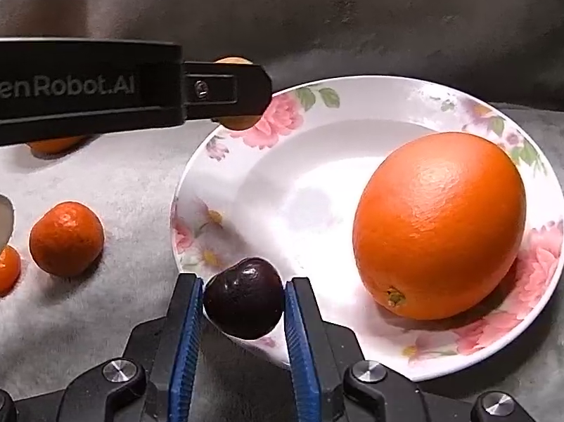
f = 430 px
breadth of the dark cherry - 0.9in
the large orange distance to camera - 4.9in
straight-line distance the large orange at (440, 225) to the dark cherry at (243, 298) - 2.6in
viewer distance to the dark cherry - 4.5in
